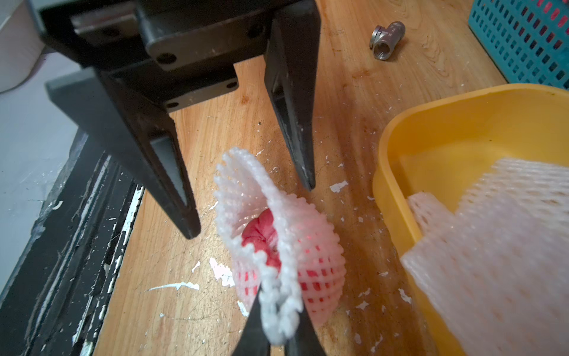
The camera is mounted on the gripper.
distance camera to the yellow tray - 21.8 cm
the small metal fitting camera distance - 30.7 cm
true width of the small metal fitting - 4.0 cm
